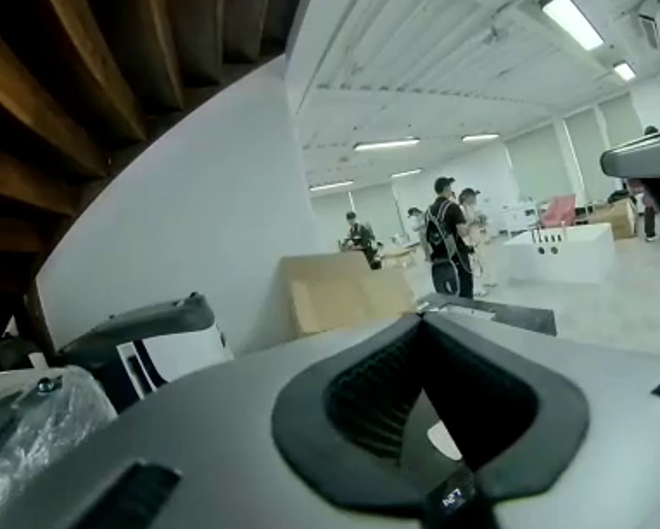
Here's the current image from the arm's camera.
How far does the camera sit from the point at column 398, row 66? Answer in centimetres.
192.5 centimetres
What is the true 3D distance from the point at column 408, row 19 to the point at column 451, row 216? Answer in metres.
1.817 metres
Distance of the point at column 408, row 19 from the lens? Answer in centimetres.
125.3 centimetres
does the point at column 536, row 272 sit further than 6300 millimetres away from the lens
no
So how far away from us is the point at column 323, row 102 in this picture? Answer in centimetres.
242.4 centimetres
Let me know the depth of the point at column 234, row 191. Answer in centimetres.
155.9 centimetres
